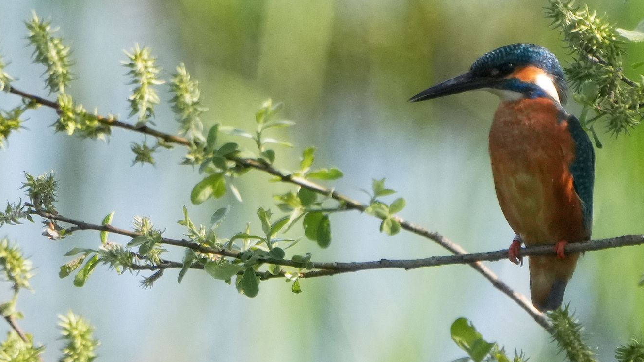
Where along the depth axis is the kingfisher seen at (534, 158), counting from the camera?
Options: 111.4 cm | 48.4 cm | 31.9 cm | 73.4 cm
48.4 cm
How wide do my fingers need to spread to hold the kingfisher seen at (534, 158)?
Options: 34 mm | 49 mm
49 mm
